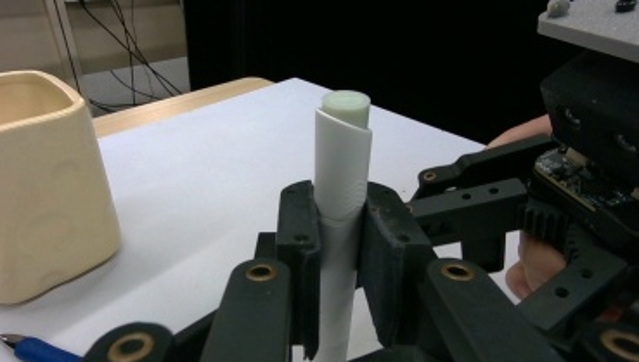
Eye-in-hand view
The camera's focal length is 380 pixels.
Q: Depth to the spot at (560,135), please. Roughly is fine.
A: about 6 inches
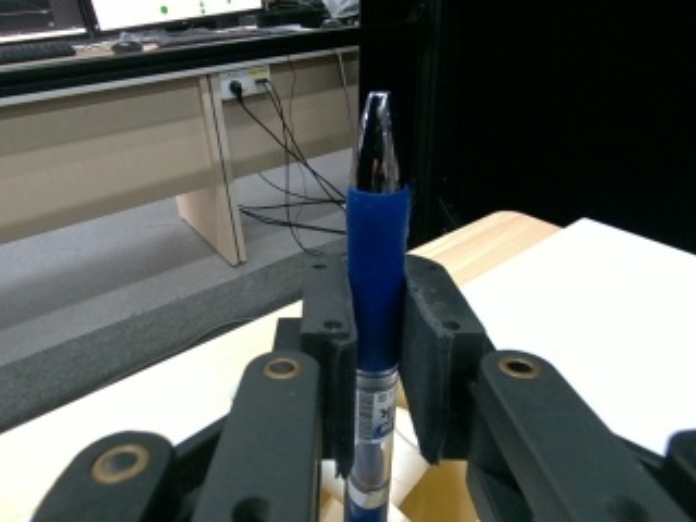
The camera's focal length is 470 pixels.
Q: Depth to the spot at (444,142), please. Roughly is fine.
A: about 53 inches
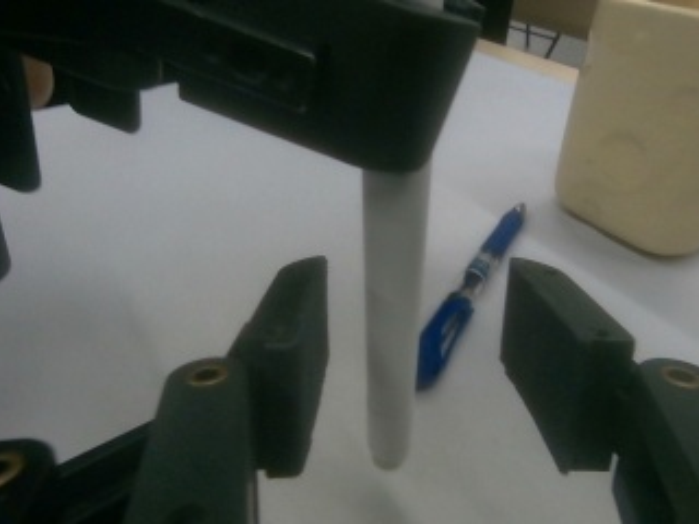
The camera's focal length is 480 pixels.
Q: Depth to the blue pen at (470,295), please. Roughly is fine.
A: about 8 inches
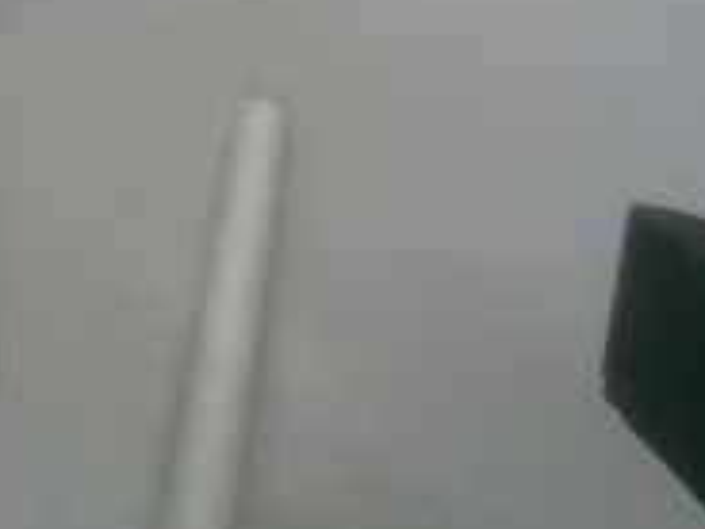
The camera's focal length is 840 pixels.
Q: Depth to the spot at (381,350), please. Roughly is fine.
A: about 7 inches
